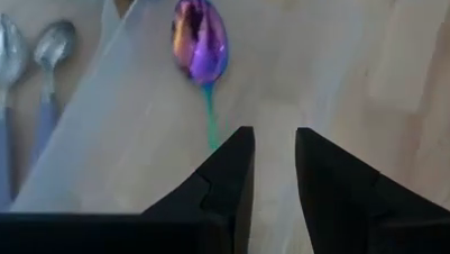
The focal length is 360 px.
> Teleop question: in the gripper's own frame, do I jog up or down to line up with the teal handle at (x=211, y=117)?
Down
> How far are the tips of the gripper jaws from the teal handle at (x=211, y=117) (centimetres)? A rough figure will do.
Around 17 centimeters
